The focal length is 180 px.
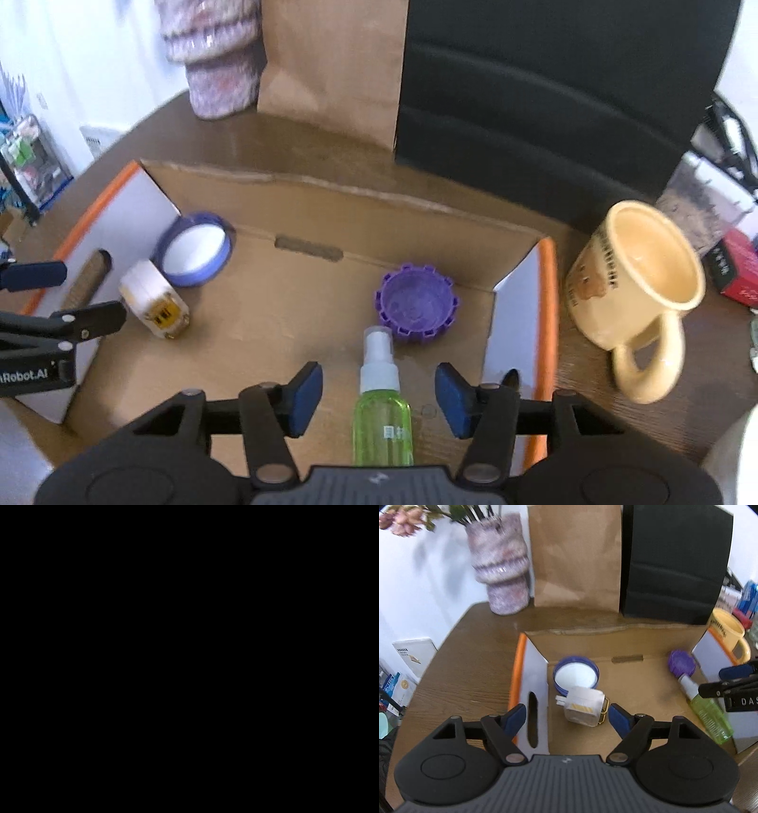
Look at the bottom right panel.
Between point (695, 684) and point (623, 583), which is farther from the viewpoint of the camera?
point (623, 583)

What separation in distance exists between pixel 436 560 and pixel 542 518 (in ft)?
1.219

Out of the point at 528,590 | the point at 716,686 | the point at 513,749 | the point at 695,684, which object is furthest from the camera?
the point at 528,590

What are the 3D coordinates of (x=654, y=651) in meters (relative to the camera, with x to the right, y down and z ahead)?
(0.150, -0.020, 0.278)

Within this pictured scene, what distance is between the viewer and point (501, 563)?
11.71 inches

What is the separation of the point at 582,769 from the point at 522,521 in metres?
0.463

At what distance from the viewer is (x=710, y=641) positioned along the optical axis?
240mm

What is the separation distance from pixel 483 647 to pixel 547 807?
1.106 feet

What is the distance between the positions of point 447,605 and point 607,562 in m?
0.548

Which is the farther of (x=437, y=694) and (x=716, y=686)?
(x=437, y=694)

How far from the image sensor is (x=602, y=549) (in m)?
0.306

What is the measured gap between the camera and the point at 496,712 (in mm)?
230

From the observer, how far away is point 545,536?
31.2 cm

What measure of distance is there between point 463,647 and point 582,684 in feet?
0.860

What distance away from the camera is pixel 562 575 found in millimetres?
363

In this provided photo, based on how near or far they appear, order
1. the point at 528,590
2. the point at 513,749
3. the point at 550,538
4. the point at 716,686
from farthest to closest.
the point at 528,590
the point at 550,538
the point at 716,686
the point at 513,749

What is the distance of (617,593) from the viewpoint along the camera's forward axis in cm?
36.4

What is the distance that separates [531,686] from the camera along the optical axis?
0.204 meters

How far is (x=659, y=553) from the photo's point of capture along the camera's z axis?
26.3 centimetres

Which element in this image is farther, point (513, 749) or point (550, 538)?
point (550, 538)

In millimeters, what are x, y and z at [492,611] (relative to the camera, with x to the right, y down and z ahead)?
(-194, -132, 412)

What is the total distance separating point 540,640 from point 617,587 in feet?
0.746

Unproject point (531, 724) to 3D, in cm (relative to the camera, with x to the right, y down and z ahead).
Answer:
(-3.9, 6.5, 17.5)
